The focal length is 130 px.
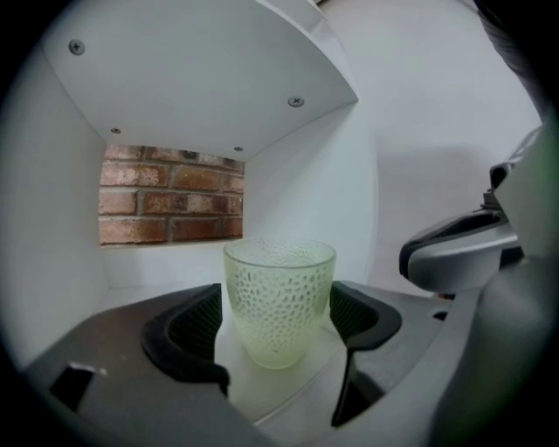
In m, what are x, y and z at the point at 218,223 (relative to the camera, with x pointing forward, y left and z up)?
(0.295, 0.146, 0.000)

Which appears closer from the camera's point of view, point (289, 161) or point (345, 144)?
point (345, 144)

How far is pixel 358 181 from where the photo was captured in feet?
0.32

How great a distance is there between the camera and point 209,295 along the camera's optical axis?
0.08m

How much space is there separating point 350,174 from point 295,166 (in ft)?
0.22

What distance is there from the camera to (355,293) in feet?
0.23

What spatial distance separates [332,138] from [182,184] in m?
0.28

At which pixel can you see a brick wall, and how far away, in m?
[170, 205], 0.223 m

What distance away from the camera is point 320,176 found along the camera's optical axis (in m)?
0.13

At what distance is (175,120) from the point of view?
115 millimetres

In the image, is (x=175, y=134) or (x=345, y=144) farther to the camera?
(x=175, y=134)

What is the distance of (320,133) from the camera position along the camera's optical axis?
12.0cm

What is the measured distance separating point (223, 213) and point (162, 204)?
13.5cm

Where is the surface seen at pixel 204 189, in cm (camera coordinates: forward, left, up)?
(26.7, 16.9, 7.4)

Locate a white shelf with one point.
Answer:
(183, 82)

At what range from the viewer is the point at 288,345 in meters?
0.07

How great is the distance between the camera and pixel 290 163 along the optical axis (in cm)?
15.5

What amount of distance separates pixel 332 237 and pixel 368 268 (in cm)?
4.3

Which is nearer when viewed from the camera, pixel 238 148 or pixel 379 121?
pixel 238 148
